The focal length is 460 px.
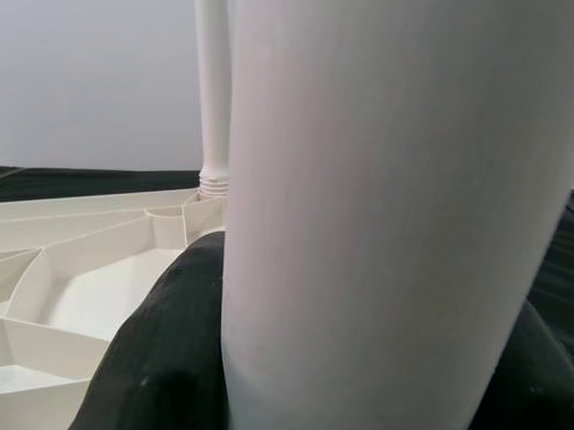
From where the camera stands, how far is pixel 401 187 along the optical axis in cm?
5.4

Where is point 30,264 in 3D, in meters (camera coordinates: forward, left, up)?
(0.316, 0.180, -0.035)

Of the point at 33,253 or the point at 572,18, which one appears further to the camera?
the point at 33,253

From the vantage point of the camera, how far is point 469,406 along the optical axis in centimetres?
5.8

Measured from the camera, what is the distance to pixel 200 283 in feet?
0.22

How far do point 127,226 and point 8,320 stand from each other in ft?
0.45

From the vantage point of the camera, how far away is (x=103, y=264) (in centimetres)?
37.5

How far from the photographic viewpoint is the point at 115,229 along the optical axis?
37.7 centimetres

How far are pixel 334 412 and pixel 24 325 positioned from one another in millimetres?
256

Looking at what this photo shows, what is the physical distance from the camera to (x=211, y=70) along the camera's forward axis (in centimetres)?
40.0

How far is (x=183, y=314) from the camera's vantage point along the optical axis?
0.06m

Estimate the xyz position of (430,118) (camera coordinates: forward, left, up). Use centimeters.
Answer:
(5.0, -1.6, 1.1)

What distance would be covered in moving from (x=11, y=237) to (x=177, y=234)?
0.422ft

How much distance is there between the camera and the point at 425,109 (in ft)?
0.16

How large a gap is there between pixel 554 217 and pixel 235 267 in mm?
43

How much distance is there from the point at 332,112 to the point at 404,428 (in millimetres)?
39

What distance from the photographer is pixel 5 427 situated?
0.22 meters

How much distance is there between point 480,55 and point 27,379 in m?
0.29

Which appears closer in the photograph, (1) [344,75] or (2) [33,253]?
(1) [344,75]

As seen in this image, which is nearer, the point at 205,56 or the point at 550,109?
the point at 550,109

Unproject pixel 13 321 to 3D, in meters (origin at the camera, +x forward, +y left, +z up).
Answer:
(0.257, 0.156, -0.060)
